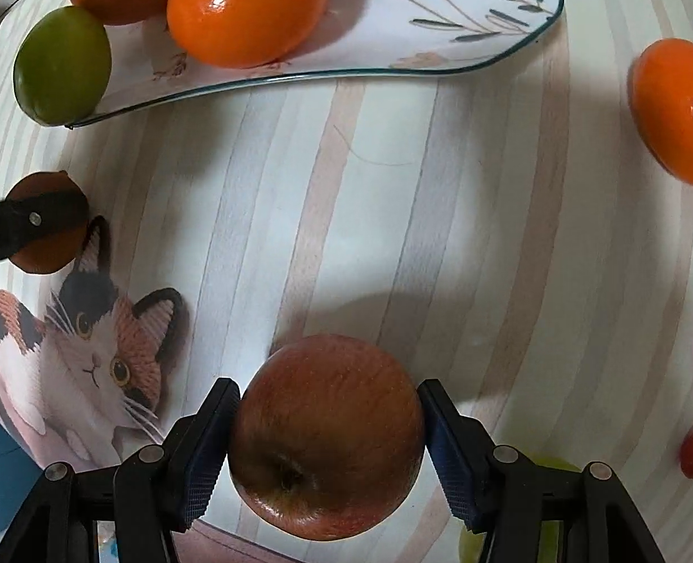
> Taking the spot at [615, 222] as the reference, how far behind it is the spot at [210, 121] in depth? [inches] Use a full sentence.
Relative to the camera, the spot at [210, 121] is deeper than the spot at [615, 222] by 1.1 in.
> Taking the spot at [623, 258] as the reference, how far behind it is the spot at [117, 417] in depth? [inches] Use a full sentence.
Relative to the camera, the spot at [117, 417] is deeper than the spot at [623, 258] by 1.9 in.
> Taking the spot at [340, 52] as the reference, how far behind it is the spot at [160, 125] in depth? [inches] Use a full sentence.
Relative to the camera, the spot at [160, 125] is deeper than the spot at [340, 52] by 1.1 in.
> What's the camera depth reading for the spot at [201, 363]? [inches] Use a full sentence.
Seen from the camera, the spot at [201, 363] lies at a depth of 5.8 in.
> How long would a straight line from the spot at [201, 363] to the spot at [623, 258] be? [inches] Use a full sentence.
Measured point to point, the spot at [201, 363] and the spot at [623, 258] are 7.6 in apart.
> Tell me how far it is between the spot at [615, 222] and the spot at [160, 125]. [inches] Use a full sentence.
The vector from the spot at [615, 222] to the spot at [160, 125] has a length of 8.5 in.
